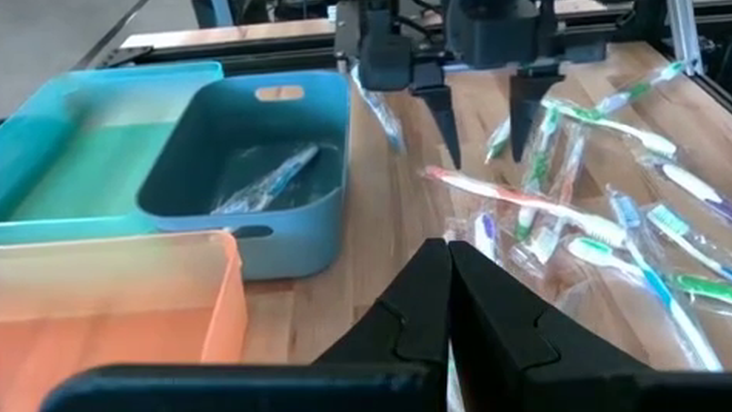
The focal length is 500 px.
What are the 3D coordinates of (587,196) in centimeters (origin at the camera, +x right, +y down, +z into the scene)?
(19.1, -0.8, 41.8)

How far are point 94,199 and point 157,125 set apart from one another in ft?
0.441

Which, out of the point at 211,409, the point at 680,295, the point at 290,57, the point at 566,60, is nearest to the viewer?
the point at 211,409

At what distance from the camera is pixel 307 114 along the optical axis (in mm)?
498

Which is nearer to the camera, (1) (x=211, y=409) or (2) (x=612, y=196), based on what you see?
(1) (x=211, y=409)

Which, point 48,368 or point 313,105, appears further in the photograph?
point 313,105

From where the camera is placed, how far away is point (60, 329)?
0.374 m

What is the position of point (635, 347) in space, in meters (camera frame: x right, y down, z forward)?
(0.172, 0.090, 0.309)

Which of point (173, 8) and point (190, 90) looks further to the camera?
point (173, 8)

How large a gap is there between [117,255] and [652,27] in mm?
681

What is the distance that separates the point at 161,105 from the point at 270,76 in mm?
179

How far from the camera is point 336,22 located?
72.5 centimetres

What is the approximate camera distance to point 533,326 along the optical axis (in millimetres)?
67

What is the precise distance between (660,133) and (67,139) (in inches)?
24.83

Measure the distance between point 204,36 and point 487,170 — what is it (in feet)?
1.804

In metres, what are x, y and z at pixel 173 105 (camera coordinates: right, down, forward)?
(-0.221, -0.116, 0.586)

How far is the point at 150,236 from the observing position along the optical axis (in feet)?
1.108

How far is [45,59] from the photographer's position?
3.112m

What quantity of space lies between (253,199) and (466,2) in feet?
0.706

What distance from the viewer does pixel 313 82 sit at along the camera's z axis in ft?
1.571

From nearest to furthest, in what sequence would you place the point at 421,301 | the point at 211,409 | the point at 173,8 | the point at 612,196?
the point at 211,409 → the point at 421,301 → the point at 612,196 → the point at 173,8

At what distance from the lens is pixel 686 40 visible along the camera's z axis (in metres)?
0.579

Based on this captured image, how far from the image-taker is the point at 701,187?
1.326 feet
